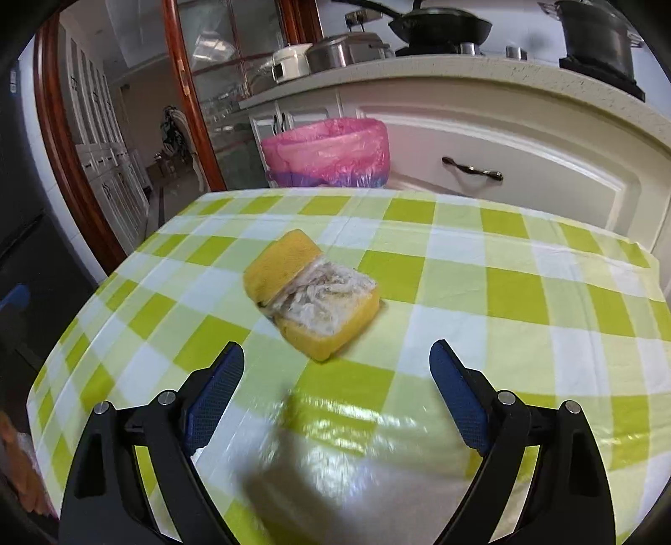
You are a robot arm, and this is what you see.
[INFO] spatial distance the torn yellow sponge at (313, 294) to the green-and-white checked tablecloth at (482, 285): 137 millimeters
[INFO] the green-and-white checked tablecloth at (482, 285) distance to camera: 188 millimeters
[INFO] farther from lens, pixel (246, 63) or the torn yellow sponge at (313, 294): pixel (246, 63)
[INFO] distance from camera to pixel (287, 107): 768 millimeters
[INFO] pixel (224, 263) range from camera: 275 millimeters
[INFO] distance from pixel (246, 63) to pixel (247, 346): 1597 millimeters
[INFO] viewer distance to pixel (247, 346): 185 millimeters
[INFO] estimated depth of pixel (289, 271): 151 millimeters
